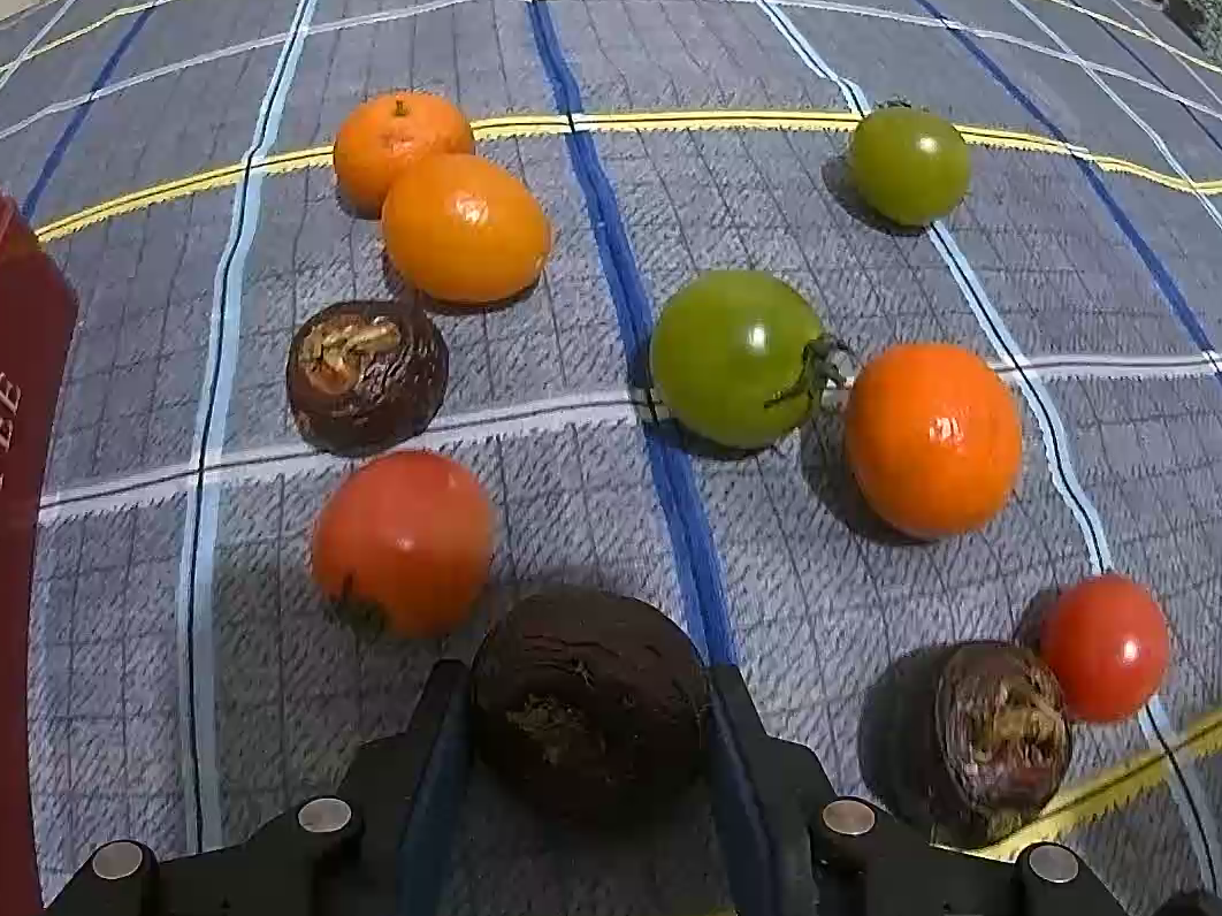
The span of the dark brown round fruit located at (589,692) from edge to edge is 3.7 cm.
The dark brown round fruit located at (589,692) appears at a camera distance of 10.0 cm.
